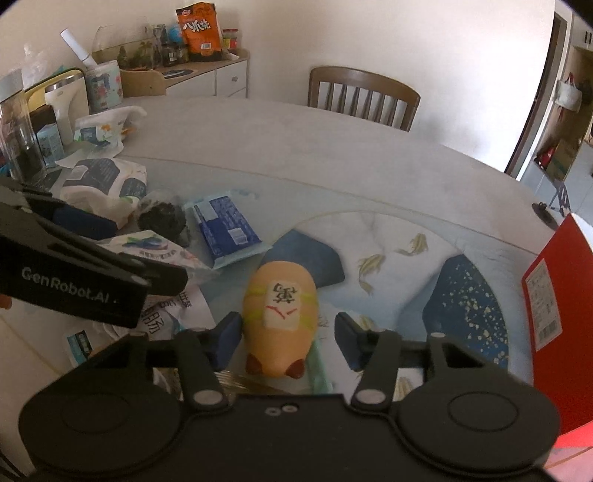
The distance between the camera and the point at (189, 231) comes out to 10 in.
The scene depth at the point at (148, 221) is 9 in.
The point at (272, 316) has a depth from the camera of 6 in.
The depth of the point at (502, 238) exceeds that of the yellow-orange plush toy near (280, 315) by 6 in.
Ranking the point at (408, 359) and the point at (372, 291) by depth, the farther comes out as the point at (372, 291).
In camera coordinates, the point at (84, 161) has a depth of 9 in.
